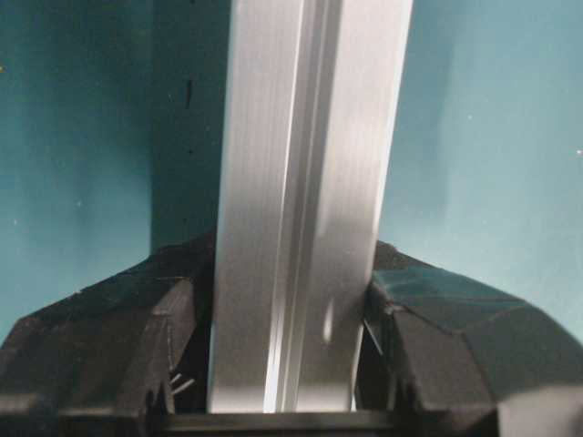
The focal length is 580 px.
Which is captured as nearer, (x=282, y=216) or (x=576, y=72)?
(x=282, y=216)

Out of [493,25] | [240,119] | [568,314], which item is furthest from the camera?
[568,314]

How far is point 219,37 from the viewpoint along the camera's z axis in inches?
5.65

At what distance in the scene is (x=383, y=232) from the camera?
164 millimetres

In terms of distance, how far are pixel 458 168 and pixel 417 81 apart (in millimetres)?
27

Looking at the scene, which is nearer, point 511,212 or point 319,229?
point 319,229

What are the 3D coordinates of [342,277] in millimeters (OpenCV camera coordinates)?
(12, 12, 111)

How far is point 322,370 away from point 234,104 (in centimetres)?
5.5

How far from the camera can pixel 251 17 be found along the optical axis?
0.333 ft

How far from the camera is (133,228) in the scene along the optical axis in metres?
0.161

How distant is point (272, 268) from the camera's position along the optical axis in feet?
0.368

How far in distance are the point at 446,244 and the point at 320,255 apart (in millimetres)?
67

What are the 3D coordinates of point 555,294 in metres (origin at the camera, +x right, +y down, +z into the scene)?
(0.081, 0.024, 0.171)

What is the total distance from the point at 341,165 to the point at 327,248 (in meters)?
0.016

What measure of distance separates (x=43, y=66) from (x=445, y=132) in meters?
0.106

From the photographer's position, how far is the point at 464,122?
0.154 m

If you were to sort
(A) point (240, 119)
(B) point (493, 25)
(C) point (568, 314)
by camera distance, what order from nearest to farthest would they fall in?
1. (A) point (240, 119)
2. (B) point (493, 25)
3. (C) point (568, 314)

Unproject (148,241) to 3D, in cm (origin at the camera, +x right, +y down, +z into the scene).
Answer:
(-3.7, 0.8, 16.2)

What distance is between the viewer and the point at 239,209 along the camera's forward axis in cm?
10.9

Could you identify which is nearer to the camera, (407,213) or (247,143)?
(247,143)

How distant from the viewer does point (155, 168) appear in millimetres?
155

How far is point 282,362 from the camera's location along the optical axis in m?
0.120
